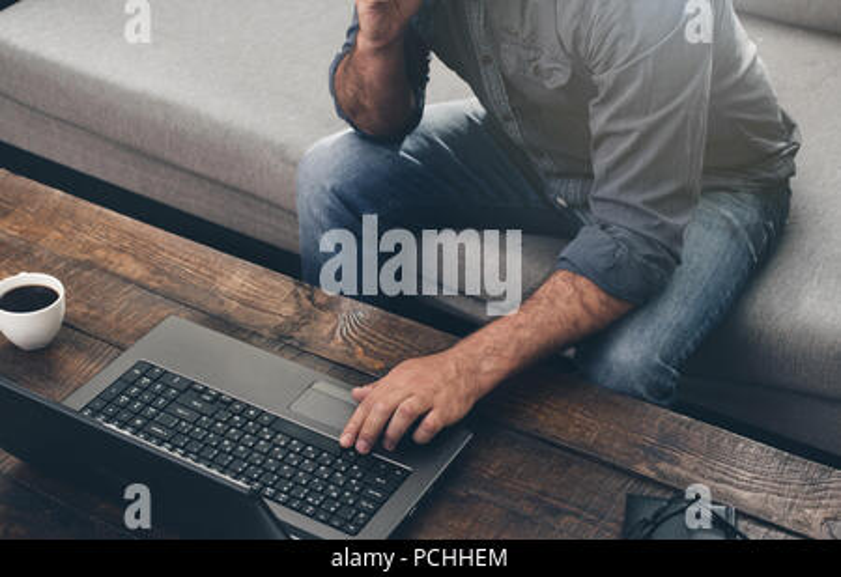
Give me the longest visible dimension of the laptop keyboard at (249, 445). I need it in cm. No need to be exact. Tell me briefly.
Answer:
About 31 cm.
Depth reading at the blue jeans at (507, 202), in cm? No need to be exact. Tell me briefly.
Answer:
It's about 202 cm away.
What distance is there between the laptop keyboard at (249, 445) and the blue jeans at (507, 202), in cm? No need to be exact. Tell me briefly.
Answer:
I get 65 cm.
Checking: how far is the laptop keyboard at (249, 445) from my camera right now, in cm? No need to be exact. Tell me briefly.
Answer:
About 152 cm.
